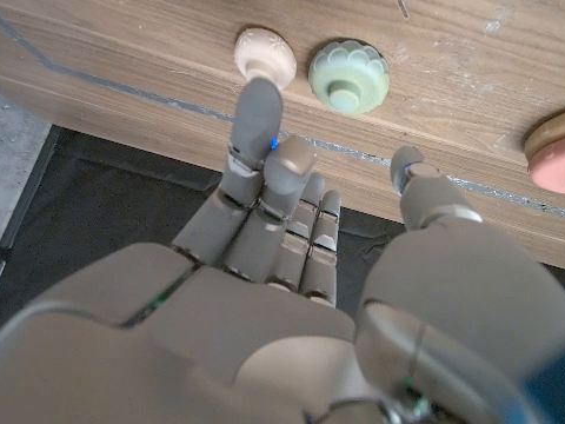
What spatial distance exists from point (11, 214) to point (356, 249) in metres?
0.729

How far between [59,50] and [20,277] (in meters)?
0.473

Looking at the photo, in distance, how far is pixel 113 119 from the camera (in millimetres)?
470

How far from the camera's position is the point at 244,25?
0.205m

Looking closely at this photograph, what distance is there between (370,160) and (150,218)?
0.464 meters

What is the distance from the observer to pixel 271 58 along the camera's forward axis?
205 mm

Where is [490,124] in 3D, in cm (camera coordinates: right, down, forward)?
(18.1, -7.0, 21.8)

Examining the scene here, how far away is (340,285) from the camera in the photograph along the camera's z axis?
551mm

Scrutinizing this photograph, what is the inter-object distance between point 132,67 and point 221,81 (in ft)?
0.353

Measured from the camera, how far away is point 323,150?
14.00 inches

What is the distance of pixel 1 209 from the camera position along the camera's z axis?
0.576 meters

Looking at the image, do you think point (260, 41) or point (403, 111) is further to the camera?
point (403, 111)

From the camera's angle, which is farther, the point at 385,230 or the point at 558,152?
the point at 385,230

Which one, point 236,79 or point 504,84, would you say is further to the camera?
point 236,79

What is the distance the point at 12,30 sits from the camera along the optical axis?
0.309 metres

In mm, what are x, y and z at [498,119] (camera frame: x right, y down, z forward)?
(182, -72, 210)

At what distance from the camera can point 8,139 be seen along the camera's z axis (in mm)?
562
